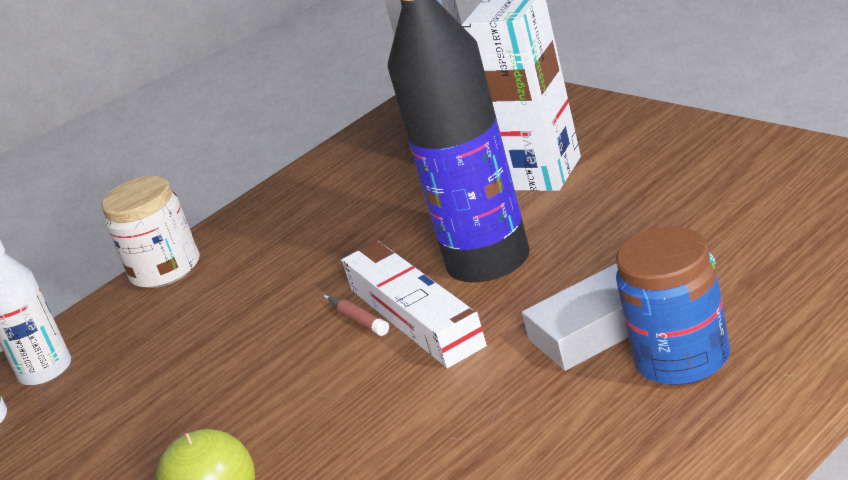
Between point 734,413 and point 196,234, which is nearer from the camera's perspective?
point 734,413

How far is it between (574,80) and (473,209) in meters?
1.838

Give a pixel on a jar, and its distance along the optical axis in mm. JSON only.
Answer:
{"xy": [672, 305], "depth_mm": 1194}

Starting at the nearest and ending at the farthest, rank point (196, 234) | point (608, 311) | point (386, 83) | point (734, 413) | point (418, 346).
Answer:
point (734, 413)
point (608, 311)
point (418, 346)
point (196, 234)
point (386, 83)

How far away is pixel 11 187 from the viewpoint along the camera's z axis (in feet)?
11.395

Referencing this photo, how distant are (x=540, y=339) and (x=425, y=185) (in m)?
0.205

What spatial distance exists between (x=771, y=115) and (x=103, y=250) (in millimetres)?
1398

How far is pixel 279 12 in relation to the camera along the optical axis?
12.966 feet

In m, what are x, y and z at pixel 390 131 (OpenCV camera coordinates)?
(-0.041, -0.134, 1.799)

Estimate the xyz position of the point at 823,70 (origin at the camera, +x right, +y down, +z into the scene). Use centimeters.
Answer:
(80.8, -34.3, 295.5)

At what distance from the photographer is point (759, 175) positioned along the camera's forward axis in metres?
1.497

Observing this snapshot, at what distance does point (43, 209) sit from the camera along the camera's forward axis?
3.324 m

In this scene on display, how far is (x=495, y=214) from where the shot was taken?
142.5 centimetres

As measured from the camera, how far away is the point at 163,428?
4.532 ft

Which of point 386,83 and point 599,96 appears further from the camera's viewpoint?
point 386,83

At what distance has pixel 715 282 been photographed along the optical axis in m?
1.211

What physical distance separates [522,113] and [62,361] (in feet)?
1.784

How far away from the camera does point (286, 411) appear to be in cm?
135.5
